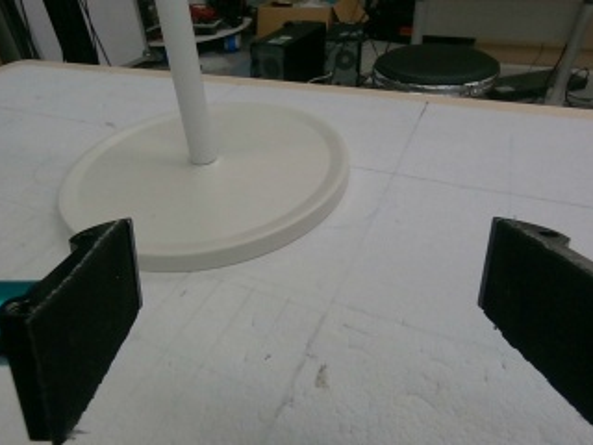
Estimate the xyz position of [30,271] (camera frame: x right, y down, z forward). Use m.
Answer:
(-0.154, 0.029, 0.222)

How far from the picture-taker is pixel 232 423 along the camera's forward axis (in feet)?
0.497

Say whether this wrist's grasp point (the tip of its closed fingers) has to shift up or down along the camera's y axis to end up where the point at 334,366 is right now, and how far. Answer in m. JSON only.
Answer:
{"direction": "down", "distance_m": 0.053}

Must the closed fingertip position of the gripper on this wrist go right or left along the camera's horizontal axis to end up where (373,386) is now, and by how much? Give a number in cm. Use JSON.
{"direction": "right", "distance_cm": 3.0}

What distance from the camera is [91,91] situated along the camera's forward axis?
462 mm

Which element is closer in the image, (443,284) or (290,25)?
(443,284)

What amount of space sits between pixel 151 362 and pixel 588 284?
0.529ft

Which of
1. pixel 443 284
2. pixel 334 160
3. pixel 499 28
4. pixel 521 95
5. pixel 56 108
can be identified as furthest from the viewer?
pixel 521 95

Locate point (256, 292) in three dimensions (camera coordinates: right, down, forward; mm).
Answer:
(-20, 35, 204)

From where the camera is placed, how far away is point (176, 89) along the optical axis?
25.6 centimetres

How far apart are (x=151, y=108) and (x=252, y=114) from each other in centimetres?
12.9

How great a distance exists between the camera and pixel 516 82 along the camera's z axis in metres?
1.899

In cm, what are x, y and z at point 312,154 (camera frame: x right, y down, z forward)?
(1.1, -4.8, 28.7)

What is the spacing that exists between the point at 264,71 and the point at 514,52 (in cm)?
116.8

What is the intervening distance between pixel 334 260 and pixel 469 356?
7.8cm

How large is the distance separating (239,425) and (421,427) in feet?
0.219

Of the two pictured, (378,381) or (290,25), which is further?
(290,25)

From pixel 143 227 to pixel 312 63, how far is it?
1676 millimetres

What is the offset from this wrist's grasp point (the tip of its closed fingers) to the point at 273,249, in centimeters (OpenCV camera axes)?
(-1.4, 0.9, 11.3)

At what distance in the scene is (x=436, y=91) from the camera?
3.290ft

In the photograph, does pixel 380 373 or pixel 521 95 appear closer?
pixel 380 373

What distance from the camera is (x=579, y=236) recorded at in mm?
227

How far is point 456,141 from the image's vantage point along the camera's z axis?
0.316 meters

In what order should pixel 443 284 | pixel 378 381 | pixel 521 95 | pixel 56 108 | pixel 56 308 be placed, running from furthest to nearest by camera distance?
pixel 521 95
pixel 56 108
pixel 443 284
pixel 378 381
pixel 56 308

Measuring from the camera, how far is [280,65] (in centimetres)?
160.9

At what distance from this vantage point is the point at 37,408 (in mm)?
59

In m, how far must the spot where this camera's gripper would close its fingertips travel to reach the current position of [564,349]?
0.063
